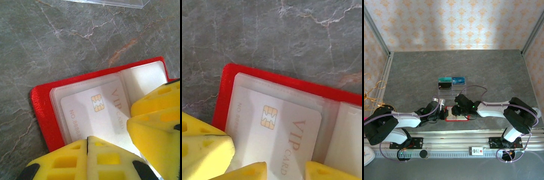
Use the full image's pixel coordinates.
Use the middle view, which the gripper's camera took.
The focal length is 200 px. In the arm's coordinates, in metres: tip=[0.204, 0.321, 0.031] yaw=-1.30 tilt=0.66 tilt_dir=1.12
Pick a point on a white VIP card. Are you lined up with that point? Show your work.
White VIP card: pixel (283, 128)
Going straight down, the gripper lands at: (293, 165)
Offset right in the image ≈ -0.006 m
Offset up in the image ≈ 0.018 m
Image right, in the arm's axes = (cos(yaw), sin(yaw)) = (cos(-1.30), sin(-1.30)) = (0.267, -0.964)
Image up, in the arm's axes = (-sin(yaw), cos(yaw)) = (0.964, 0.267)
Move = offset right * image right + offset up * image up = -0.006 * (0.267, -0.964) + 0.018 * (0.964, 0.267) = (0.016, 0.011) m
New position = tip + move = (0.204, 0.321) + (0.016, 0.011) = (0.220, 0.332) m
Distance to move = sqrt(0.016^2 + 0.011^2) = 0.019 m
Lined up (within 0.02 m)? 0.019 < 0.02, so yes
